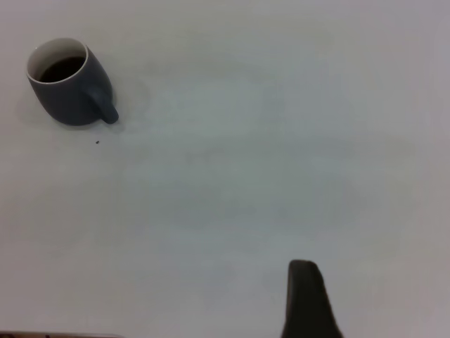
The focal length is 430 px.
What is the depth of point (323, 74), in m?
0.619
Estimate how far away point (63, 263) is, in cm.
50.4
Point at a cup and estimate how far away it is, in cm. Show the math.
Pixel: (69, 84)
Endpoints: (47, 41), (92, 122)
Size in the image = sqrt((92 - 47)^2 + (122 - 41)^2) = 93 px
Actual size: about 12.1 cm
Depth = focal length * actual size / size in the image = 430 * 12.1 / 93 = 55.9 cm
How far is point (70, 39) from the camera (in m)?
0.587
